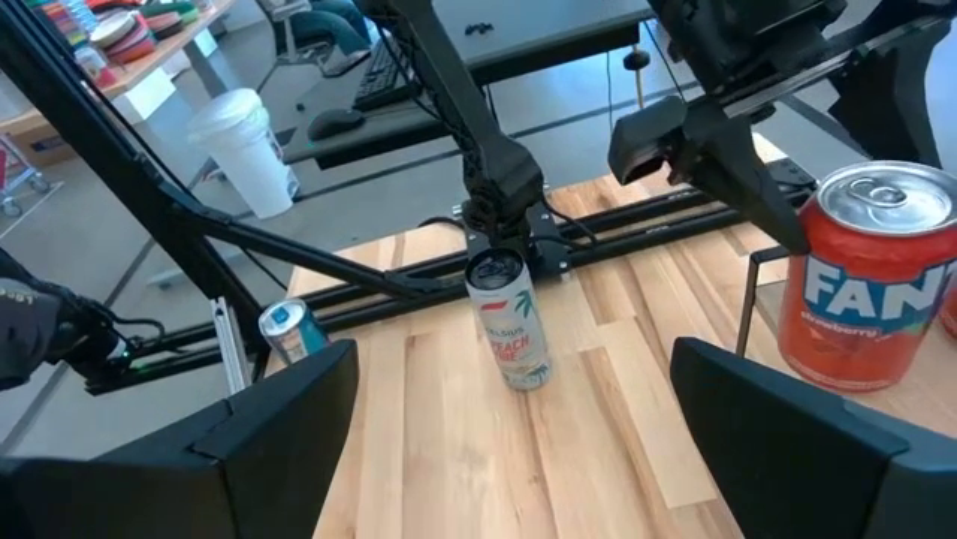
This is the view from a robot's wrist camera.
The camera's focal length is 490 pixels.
[INFO] tool tip to the can at (x=865, y=286): 21 cm
[INFO] the canned beverage at (x=497, y=270) ahead of fingertips along the tool axis: 31 cm
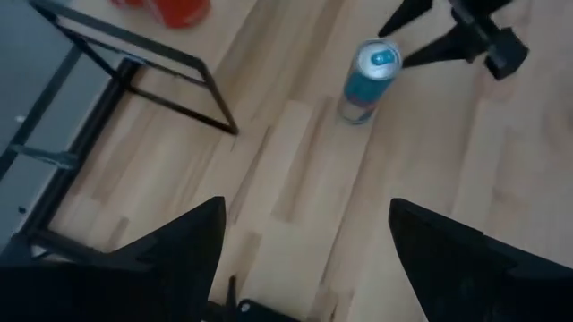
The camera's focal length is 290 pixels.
[INFO] tool tip to the canned beverage at (x=377, y=63): 25 cm
[INFO] the red can at (x=177, y=13) ahead of fingertips along the tool axis: 22 cm
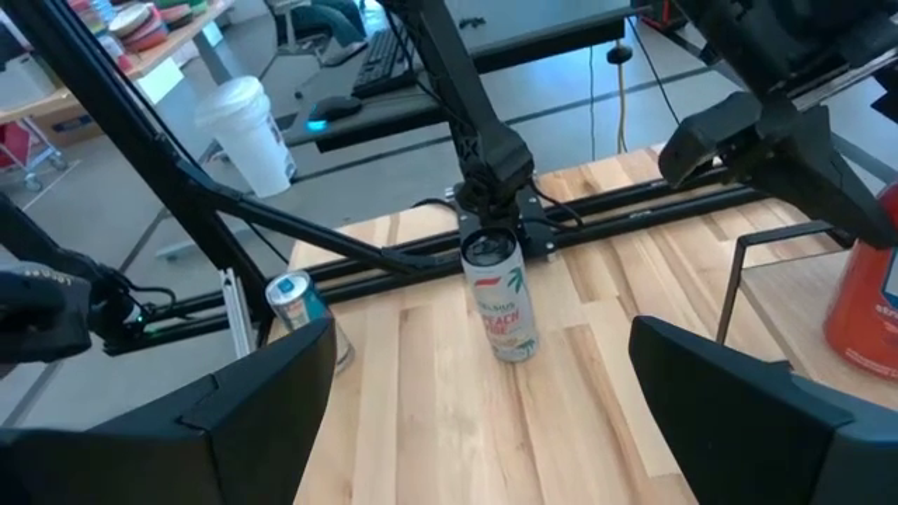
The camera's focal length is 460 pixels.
[INFO] tool tip to the canned beverage at (x=491, y=250): 32 cm
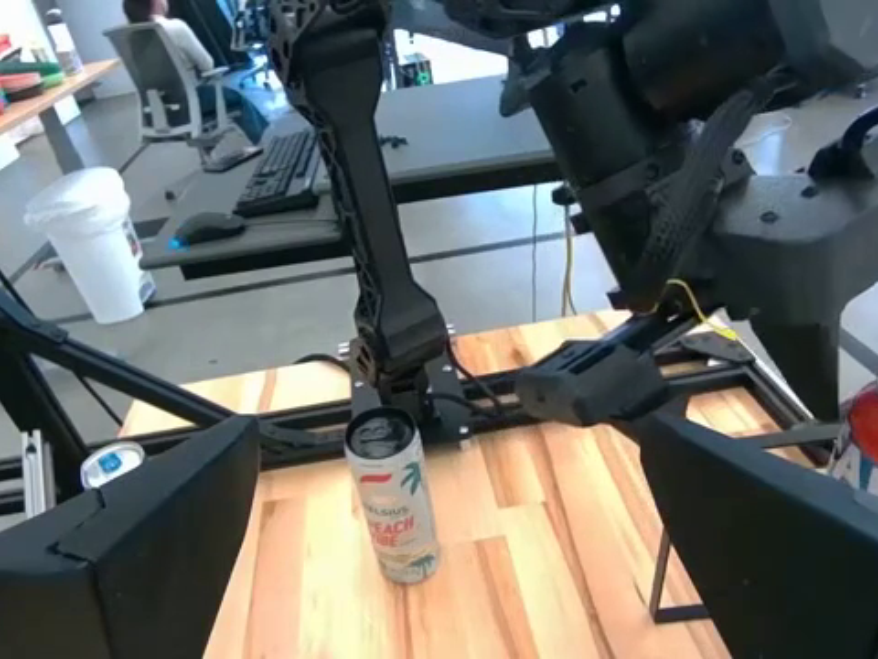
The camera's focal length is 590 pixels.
[INFO] tool tip to the canned beverage at (x=383, y=440): 33 cm
